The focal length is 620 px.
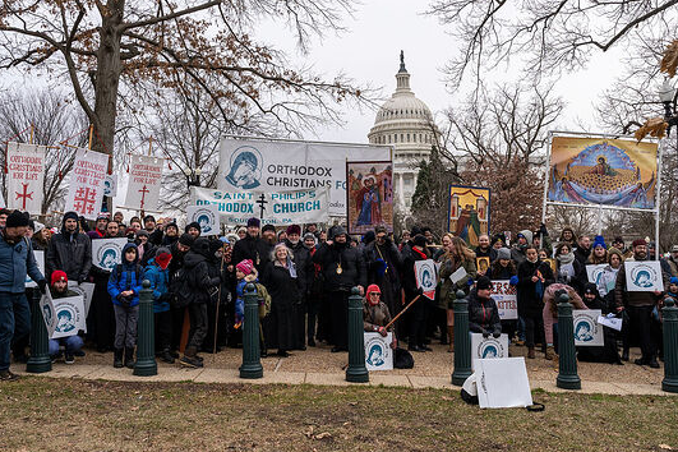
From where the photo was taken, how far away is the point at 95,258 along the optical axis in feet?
31.2

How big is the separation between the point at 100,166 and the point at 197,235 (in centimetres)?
369

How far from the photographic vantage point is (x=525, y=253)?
1101 cm

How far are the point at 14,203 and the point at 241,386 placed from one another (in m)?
6.03

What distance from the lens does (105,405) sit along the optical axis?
6842 millimetres

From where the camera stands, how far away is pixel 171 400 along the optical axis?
713 centimetres

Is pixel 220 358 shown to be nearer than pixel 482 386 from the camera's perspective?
No

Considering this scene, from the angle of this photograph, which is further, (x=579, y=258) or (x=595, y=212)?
(x=595, y=212)

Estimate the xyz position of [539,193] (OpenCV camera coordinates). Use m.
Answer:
(13.25, -2.16, 40.84)

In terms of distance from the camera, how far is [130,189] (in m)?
13.8

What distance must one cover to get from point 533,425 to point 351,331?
106 inches

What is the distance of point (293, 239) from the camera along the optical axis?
10.7 metres

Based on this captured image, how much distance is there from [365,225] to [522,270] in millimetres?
3098

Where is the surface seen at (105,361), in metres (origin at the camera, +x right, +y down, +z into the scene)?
(-3.45, 2.00, 9.24)

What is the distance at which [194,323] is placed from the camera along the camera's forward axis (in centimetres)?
936

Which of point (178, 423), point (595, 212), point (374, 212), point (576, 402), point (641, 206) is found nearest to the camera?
point (178, 423)

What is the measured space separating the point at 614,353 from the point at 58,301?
8.53 metres

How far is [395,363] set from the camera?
9325 millimetres

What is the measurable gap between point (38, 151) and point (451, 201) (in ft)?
27.8

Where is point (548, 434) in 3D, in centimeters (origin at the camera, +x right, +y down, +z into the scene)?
(206, 205, 618)

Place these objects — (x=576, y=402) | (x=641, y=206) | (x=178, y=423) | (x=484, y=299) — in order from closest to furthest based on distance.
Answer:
(x=178, y=423)
(x=576, y=402)
(x=484, y=299)
(x=641, y=206)

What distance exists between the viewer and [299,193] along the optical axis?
1214cm

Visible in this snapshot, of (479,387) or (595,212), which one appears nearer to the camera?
(479,387)
